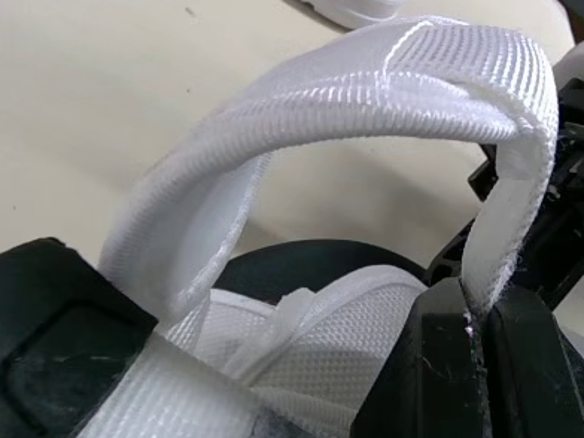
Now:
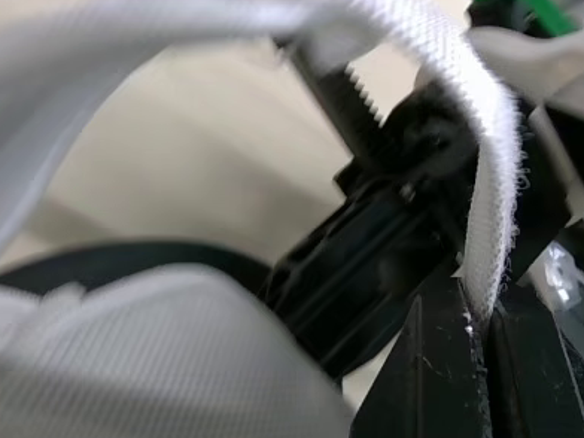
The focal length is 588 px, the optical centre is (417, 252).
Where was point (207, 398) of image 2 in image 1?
hidden
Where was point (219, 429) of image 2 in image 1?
hidden
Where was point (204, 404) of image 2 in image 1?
hidden
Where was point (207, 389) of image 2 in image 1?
hidden
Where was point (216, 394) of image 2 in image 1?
hidden
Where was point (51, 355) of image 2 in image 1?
[302, 338]
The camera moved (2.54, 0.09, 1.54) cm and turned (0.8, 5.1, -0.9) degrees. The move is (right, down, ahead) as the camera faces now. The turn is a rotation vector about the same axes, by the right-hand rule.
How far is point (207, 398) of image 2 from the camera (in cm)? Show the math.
In image 1: hidden, so can't triangulate
Depth ≈ 9.3 cm
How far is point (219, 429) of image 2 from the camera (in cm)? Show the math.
In image 1: hidden, so can't triangulate
Depth ≈ 9.1 cm
